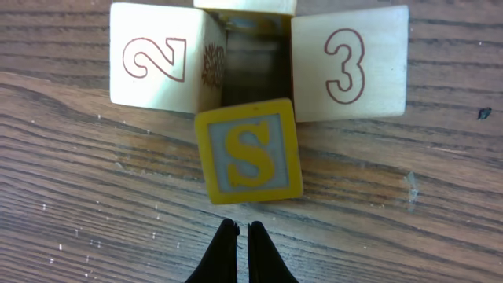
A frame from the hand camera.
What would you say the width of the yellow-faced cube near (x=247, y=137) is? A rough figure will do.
3 cm
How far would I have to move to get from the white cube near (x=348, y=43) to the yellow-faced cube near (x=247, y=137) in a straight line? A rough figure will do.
4 cm
